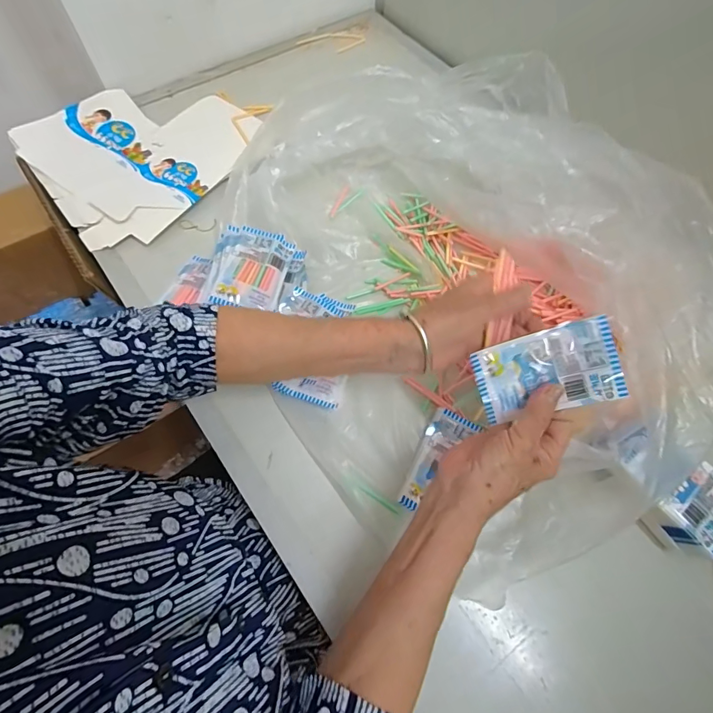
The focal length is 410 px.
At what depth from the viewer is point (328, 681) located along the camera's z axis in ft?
0.920

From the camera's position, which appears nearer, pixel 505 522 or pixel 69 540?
pixel 69 540

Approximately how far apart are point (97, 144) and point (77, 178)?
0.067 meters

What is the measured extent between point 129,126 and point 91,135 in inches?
2.03

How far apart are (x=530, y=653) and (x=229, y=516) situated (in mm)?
300

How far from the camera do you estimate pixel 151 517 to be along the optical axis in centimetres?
27.1

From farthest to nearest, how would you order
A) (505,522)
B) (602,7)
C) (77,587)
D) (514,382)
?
(602,7) → (505,522) → (514,382) → (77,587)

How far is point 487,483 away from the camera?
0.294 metres

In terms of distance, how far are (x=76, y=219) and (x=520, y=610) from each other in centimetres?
66.0

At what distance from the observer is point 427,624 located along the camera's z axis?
0.279 meters

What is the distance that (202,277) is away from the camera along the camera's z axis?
1.583ft

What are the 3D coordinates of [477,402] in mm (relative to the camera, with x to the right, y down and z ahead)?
(128, 49, 435)

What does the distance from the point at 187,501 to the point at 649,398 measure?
1.335ft

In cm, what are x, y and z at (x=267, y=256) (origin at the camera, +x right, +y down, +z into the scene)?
(-9.9, -11.1, 45.8)

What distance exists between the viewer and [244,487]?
1.322ft

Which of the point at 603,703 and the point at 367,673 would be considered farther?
the point at 603,703

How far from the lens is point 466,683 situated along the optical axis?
347 mm

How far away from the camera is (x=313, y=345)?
33.9cm

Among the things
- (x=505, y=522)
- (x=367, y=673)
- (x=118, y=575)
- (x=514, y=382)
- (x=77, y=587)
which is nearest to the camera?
(x=77, y=587)

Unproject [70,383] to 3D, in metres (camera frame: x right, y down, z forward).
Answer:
(-0.171, 0.016, 0.245)

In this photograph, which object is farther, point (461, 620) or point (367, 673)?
point (461, 620)

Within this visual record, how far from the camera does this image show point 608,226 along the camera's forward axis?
17.28 inches

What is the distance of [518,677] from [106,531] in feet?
1.130
